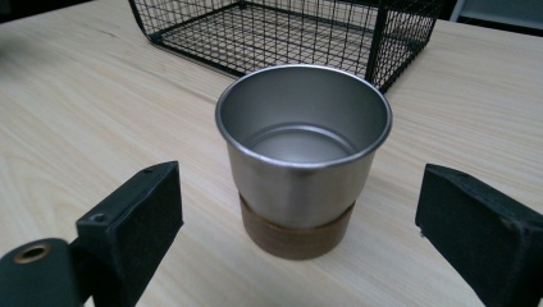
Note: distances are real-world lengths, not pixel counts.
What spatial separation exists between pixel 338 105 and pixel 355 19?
0.35m

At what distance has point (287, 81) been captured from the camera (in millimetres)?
162

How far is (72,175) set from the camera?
21.1 cm

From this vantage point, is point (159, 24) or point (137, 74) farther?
point (159, 24)

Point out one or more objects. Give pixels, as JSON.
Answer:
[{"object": "cup", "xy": [302, 159]}]

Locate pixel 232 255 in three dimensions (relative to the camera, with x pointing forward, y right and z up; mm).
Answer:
(164, -23, -60)

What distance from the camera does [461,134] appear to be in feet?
0.79

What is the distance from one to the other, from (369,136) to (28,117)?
311mm

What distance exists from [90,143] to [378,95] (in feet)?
0.76

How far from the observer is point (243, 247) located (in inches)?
6.60

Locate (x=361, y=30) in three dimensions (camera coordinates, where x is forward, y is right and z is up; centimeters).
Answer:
(40.0, 13.1, 17.8)

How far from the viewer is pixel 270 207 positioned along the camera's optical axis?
12.8 cm

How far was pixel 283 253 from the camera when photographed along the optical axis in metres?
0.16

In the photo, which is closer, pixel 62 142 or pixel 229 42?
pixel 62 142

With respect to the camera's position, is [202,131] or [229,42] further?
[229,42]

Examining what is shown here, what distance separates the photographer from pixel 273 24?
0.43 metres

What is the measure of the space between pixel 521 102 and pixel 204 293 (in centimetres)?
33.2

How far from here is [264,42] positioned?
0.37 m
